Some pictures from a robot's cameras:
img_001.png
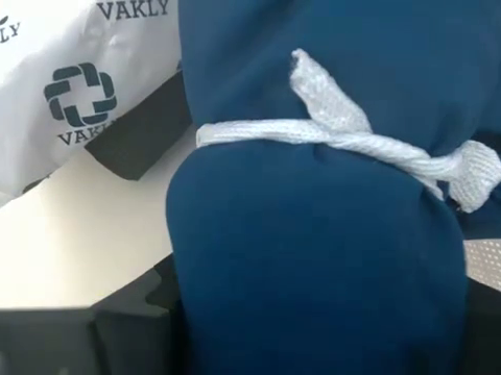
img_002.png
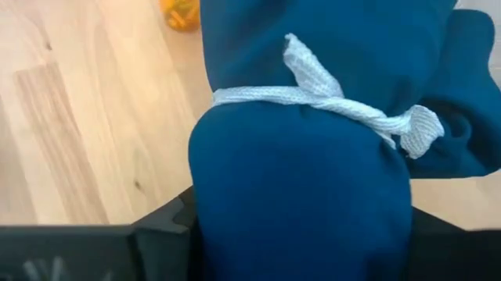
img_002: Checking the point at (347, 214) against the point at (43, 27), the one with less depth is the point at (347, 214).
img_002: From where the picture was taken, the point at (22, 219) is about 0.189 m away.
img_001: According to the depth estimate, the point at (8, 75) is 0.095 m from the camera.
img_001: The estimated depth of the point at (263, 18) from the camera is 0.072 m.
